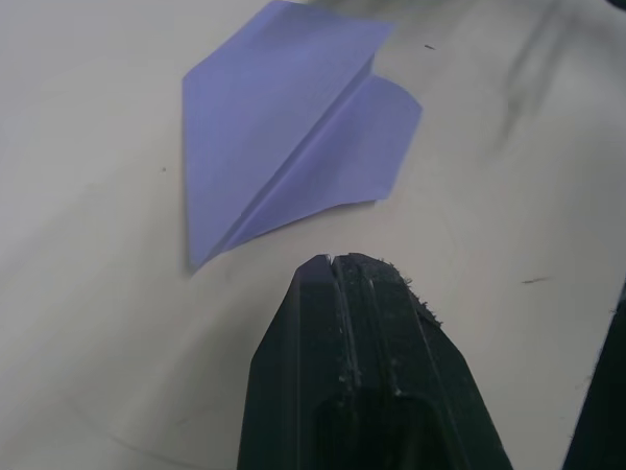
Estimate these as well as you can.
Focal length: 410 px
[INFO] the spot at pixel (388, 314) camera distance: 2.6in
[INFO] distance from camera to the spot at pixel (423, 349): 2.5in
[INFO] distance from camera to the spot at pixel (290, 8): 9.4in
